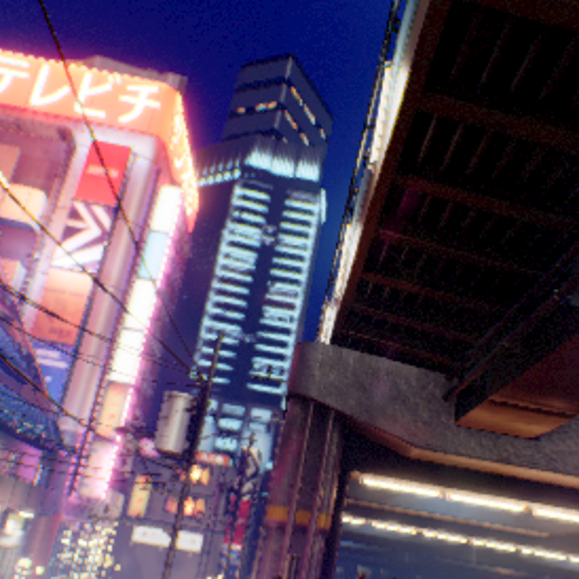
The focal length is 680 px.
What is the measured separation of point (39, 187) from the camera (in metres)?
44.5

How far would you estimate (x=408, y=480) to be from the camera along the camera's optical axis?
17.3 m

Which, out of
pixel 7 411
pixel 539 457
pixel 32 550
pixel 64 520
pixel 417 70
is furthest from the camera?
pixel 64 520

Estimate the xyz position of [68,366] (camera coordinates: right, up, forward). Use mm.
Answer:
(-12453, -4595, 39135)

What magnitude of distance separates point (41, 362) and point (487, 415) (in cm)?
3021

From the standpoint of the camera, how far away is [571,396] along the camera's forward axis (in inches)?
512

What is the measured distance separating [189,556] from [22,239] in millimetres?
32456

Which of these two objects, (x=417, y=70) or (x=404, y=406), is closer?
(x=417, y=70)

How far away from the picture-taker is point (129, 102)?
4697cm

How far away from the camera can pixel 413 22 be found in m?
8.84

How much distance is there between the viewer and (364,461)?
1749cm

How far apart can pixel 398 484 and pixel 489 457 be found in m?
2.97

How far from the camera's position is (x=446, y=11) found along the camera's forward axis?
23.4ft

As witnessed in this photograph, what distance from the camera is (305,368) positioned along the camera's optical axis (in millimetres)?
16995

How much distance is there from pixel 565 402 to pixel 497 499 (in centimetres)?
548

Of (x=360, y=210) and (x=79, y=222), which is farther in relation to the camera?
(x=79, y=222)

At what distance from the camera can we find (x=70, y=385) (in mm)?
39648

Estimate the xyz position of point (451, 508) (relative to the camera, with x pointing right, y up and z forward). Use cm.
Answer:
(729, -990, 2911)

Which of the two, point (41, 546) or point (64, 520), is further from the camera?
point (64, 520)

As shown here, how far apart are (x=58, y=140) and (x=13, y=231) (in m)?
6.33

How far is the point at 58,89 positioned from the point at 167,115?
7.24 m

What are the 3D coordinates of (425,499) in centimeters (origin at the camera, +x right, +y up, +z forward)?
(616, -953, 2922)

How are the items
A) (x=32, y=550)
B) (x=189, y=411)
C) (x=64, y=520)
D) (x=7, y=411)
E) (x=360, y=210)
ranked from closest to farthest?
(x=360, y=210), (x=189, y=411), (x=7, y=411), (x=32, y=550), (x=64, y=520)
